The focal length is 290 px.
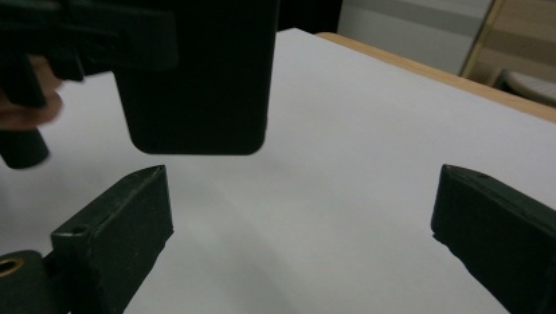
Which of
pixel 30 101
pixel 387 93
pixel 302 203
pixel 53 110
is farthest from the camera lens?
pixel 387 93

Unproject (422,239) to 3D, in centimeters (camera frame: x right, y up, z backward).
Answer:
(10.4, -6.0, -21.0)

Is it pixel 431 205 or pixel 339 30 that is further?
pixel 339 30

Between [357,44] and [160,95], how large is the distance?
0.53 metres

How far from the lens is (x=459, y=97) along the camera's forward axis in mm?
379

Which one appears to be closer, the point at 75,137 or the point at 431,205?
the point at 431,205

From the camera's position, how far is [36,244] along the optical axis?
0.20 m

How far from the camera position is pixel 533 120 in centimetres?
34.1

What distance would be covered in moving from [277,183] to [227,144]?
0.314ft

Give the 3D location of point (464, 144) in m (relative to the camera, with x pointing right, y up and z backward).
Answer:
(0.192, 0.013, -0.301)

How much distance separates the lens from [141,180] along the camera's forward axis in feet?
0.24

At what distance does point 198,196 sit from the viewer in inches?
9.31

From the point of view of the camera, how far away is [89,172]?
253 millimetres

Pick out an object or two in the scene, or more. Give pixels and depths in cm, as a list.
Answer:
- case (199, 83): 14.1 cm

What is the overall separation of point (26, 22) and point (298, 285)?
0.18 m

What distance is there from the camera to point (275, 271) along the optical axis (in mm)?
188

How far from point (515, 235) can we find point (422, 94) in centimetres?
36.6

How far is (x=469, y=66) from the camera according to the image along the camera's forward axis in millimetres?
1290
